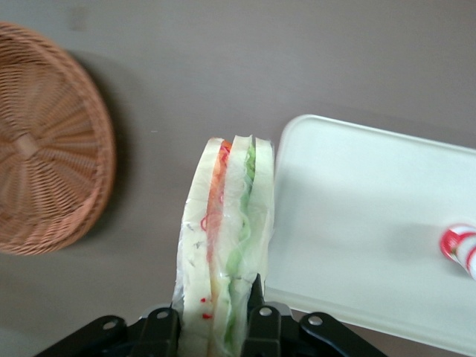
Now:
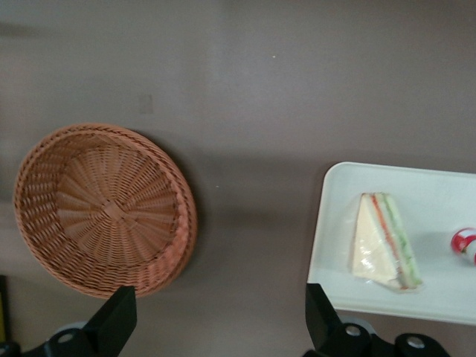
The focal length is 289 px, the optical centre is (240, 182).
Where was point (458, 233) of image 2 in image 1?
[449, 229]
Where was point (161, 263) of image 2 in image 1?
[74, 217]
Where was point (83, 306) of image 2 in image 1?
out of view
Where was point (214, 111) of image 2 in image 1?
[158, 33]
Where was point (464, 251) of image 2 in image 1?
[455, 254]
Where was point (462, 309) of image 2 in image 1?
[446, 330]
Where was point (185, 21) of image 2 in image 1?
out of view
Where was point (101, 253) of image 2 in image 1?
[9, 198]
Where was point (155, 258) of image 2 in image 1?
[72, 211]
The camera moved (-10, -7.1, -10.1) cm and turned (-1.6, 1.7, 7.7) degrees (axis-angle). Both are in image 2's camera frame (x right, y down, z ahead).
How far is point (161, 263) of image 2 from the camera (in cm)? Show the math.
Match in image 1: (74, 217)
Lens distortion: small
Without the rotation = (74, 217) rotated by (1.6, -1.7, -7.7) degrees = (69, 232)
Parallax in x = 69 - 161 = -92 px
Pixels from centre = 69 - 240 = -171 px
Depth = (focal length × move right - pixels from centre × move ahead) / parallax = (289 × (-10) - (-171) × (-10.1)) / (-92) = (-2890 - 1727.1) / (-92) = -4617.1 / (-92) = 50.2 cm
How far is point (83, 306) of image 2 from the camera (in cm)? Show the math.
Match in image 1: out of view, so can't triangulate
Estimated depth ≈ 56.1 cm
